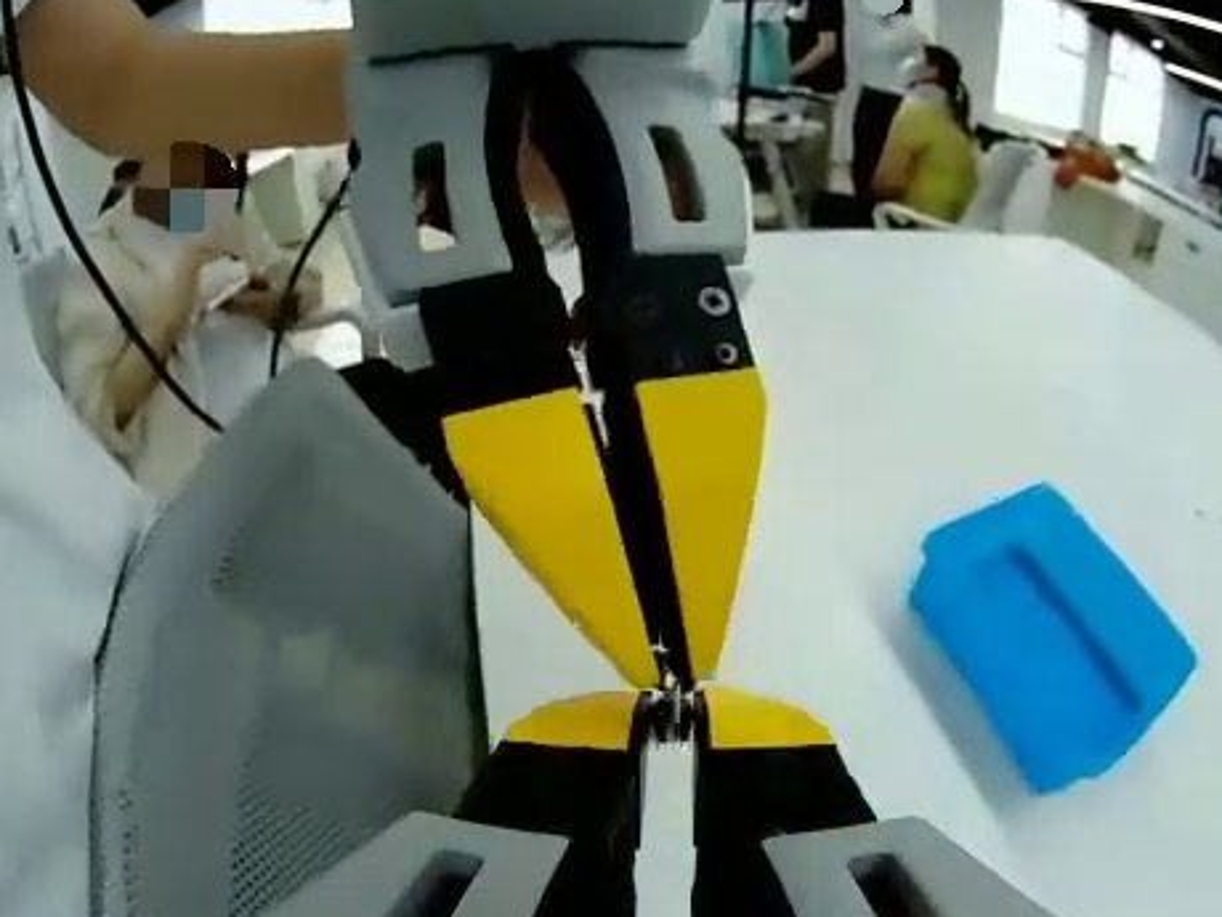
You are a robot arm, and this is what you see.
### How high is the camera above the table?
0.273 m

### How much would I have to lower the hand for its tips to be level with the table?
0.148 m

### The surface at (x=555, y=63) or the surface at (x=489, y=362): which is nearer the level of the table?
the surface at (x=489, y=362)

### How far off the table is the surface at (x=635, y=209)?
0.244 m

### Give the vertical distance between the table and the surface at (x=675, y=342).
0.227 m

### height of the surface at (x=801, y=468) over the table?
0.000 m

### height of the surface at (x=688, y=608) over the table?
0.199 m

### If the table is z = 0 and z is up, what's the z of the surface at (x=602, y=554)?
0.207 m

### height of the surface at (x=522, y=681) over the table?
0.000 m

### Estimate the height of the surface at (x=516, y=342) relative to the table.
0.231 m

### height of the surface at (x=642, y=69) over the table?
0.268 m

